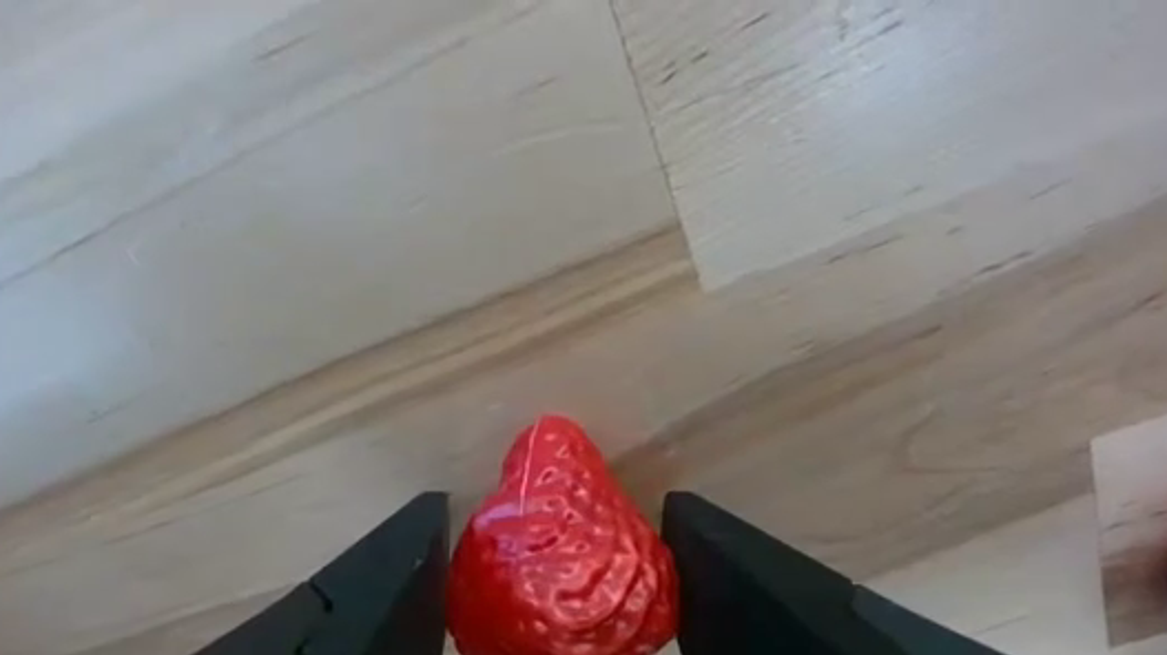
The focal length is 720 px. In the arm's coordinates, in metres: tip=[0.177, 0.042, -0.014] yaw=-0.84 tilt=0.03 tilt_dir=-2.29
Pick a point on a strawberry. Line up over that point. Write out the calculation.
Strawberry: at (563, 556)
Where the gripper would land: (570, 529)
Error right in the picture: about -0.002 m
Error up in the picture: about 0.007 m (as if seen from straight overhead; perspective puts the point's pixel below the landing spot)
Picture right, in the arm's axes = (cos(yaw), sin(yaw)) = (cos(-0.84), sin(-0.84)) = (0.667, -0.745)
Picture up, in the arm's axes = (-sin(yaw), cos(yaw)) = (0.745, 0.667)
Move = error right * picture right + error up * picture up = -0.002 * (0.667, -0.745) + 0.007 * (0.745, 0.667) = (0.004, 0.006) m
Goal = tip + move = (0.177, 0.042) + (0.004, 0.006) = (0.181, 0.048) m
Distance to move = sqrt(0.004^2 + 0.006^2) = 0.007 m
Lined up to begin with (within 0.02 m)? 0.007 < 0.02, so yes
